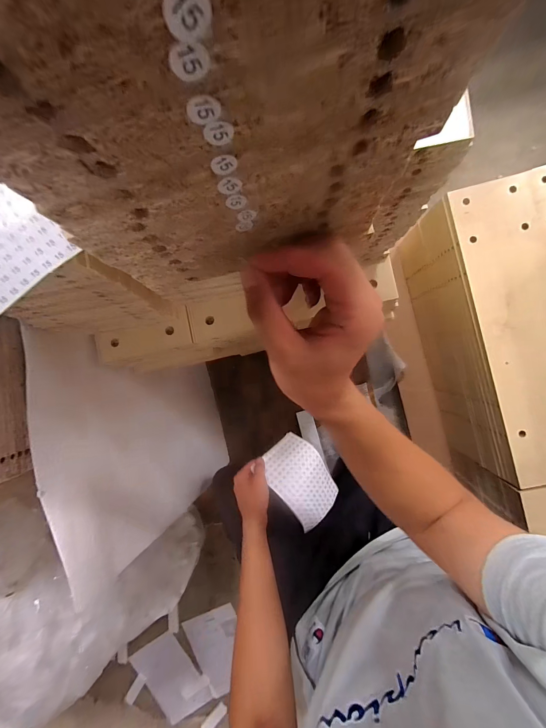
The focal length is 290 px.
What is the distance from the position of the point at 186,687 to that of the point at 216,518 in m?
0.747

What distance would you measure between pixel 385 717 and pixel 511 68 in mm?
1802

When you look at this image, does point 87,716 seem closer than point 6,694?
No

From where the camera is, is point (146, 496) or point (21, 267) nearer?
point (21, 267)

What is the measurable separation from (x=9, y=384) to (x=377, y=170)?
0.461m

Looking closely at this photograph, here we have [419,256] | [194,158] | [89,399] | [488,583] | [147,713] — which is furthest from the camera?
[147,713]

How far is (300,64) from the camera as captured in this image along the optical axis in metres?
0.081

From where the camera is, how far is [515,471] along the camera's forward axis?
62.1 centimetres

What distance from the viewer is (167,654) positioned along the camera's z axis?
112.1cm

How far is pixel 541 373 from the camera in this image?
2.032 ft

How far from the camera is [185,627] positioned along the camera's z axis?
1.114 metres

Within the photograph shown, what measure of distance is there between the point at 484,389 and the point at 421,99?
71.1cm

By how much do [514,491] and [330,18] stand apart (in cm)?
84.1

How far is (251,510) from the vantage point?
0.504m

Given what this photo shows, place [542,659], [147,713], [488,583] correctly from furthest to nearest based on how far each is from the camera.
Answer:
[147,713] > [488,583] > [542,659]

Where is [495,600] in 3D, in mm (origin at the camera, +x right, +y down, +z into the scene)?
(170, 181, 224)

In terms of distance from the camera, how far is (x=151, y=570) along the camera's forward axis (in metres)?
0.772

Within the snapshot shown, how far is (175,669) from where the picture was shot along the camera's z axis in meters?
1.117

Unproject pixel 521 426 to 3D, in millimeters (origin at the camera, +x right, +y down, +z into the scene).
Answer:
(522, 132, 616)

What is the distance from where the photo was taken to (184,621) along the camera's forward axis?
3.665 ft

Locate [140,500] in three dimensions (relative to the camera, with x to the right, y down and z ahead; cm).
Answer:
(-23.3, 24.1, 51.7)

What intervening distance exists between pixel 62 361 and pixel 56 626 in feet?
1.766

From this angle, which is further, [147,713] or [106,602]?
[147,713]
